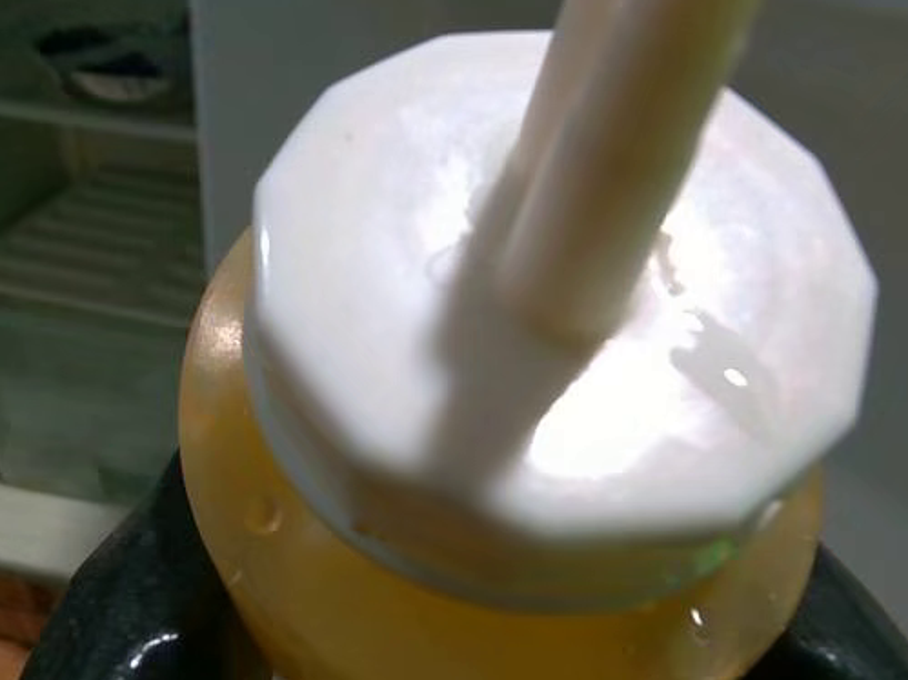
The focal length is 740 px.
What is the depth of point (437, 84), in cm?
6.2
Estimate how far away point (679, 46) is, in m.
0.048
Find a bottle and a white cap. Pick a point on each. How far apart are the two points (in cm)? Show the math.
Bottle: pixel (663, 344), depth ≈ 5.6 cm
White cap: pixel (719, 411), depth ≈ 5.4 cm
Offset in the image plane ≈ 0.6 cm
Depth offset = 5.6 - 5.4 = 0.2 cm
Straight-line distance = √(offset in the image plane² + depth offset²) = √(0.6² + 0.2²) = 0.6 cm
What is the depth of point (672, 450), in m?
0.053
